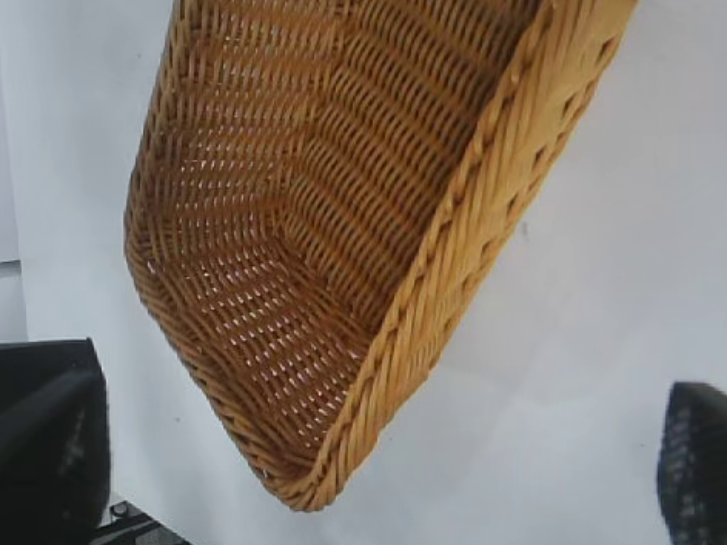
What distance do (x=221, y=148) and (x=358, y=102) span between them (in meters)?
0.074

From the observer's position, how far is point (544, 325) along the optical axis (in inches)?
12.83

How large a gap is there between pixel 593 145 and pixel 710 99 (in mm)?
47

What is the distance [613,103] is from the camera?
284mm

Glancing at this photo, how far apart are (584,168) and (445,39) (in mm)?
88

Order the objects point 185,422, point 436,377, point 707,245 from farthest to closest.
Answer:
point 185,422 > point 436,377 > point 707,245

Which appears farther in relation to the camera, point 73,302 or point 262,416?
point 73,302

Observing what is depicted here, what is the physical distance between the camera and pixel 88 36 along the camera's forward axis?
597mm

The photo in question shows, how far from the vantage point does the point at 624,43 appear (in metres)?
0.273

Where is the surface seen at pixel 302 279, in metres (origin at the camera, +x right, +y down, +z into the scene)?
(-0.032, 0.004, 0.420)

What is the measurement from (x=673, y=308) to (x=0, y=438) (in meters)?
0.243

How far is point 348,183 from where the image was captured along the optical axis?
0.394 meters

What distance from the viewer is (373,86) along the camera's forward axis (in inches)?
14.57

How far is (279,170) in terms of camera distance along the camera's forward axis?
1.377ft

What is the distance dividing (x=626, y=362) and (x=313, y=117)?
19.8cm

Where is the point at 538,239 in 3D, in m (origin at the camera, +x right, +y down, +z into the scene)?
(0.073, -0.014, 0.320)

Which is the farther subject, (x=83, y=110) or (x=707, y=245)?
(x=83, y=110)

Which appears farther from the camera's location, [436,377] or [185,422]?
[185,422]

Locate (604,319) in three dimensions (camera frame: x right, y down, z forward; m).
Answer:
(0.095, 0.019, 0.304)

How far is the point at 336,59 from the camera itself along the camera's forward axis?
0.382 metres

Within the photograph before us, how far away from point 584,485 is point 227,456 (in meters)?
0.291

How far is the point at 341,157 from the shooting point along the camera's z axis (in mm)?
395

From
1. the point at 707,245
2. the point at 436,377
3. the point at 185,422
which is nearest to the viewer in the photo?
the point at 707,245
